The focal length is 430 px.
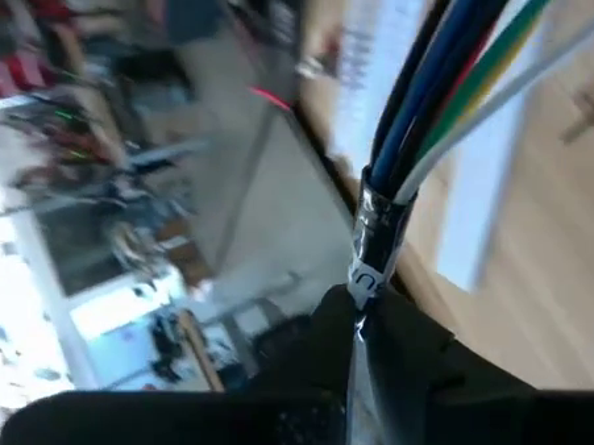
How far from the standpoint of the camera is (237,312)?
153.66 inches

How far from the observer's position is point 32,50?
369.8cm

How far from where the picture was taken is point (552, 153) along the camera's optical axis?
0.332 metres

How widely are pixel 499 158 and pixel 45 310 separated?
419.7 cm

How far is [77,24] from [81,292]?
2337 mm

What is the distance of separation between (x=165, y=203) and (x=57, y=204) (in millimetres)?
894

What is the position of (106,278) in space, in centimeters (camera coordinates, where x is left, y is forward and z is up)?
(172.7, 396.8, -51.0)

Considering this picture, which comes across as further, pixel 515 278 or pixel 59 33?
pixel 59 33

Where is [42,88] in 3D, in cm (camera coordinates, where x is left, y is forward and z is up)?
(213.7, 373.4, 112.7)

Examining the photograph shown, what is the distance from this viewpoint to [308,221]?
3.003 metres

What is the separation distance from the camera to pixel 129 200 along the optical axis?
13.325 ft

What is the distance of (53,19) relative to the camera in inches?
147.52

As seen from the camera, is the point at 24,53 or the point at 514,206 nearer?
the point at 514,206

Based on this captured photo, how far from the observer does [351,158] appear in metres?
0.580

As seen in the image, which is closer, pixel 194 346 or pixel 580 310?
pixel 580 310

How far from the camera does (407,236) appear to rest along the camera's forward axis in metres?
0.532

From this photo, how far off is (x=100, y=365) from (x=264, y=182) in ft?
7.309
